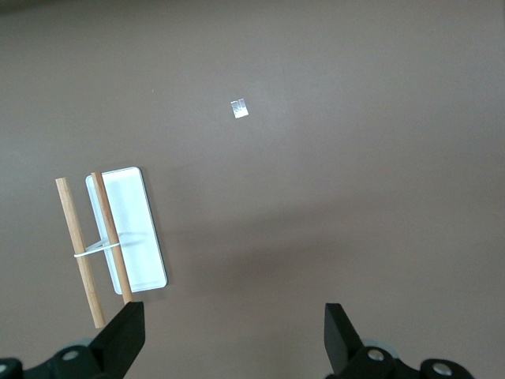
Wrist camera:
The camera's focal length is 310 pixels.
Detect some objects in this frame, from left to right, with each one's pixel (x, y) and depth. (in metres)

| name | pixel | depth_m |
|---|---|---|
| wooden stick | [65, 196] | 0.450 |
| white zip tie | [104, 244] | 0.530 |
| white rectangular tray | [125, 189] | 0.577 |
| small silver square | [240, 109] | 0.556 |

